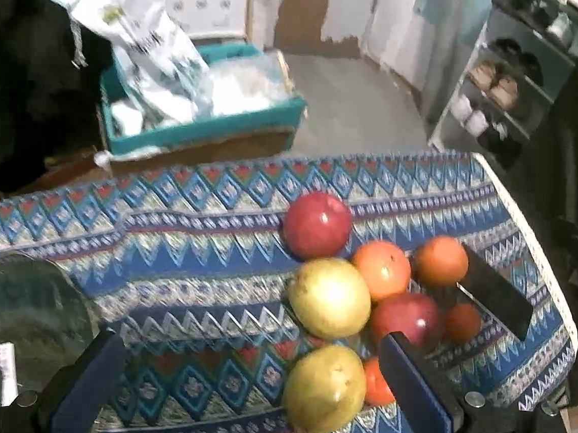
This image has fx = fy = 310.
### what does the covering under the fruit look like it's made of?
patterned woven fabric

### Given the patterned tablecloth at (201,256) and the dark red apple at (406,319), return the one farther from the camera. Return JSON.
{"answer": "patterned tablecloth"}

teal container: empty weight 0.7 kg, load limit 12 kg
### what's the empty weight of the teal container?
0.7 kg

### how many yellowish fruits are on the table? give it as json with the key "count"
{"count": 2}

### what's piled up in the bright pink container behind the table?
the container is teal rather than pink, and it has plastic bags piled in it.

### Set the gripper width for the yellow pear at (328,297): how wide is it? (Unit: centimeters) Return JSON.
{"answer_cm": 6.9}

